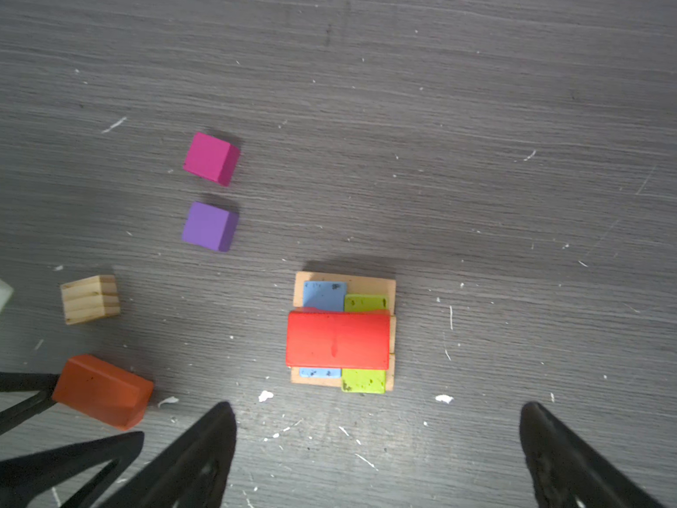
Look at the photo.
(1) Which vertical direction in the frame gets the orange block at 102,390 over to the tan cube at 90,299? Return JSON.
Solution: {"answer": "up"}
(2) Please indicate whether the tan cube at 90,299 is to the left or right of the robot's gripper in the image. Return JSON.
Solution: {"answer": "left"}
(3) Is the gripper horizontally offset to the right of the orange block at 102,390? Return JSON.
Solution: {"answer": true}
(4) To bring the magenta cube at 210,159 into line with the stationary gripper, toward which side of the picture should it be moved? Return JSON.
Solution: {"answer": "right"}
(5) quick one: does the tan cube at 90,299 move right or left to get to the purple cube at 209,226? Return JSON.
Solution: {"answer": "right"}
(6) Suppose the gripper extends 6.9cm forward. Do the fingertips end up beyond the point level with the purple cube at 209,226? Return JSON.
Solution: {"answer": false}
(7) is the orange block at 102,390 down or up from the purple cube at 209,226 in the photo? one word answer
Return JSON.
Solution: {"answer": "down"}
